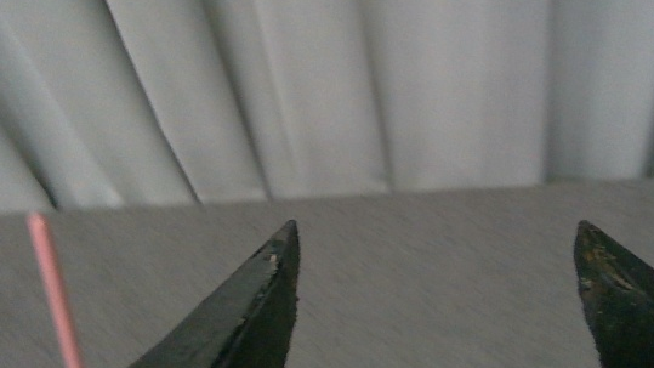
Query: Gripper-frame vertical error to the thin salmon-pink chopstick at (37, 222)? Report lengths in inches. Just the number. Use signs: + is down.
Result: 3.8
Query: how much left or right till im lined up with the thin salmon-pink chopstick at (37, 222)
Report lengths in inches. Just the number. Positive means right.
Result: -7.4
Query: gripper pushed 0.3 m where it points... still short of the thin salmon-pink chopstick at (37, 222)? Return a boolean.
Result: False
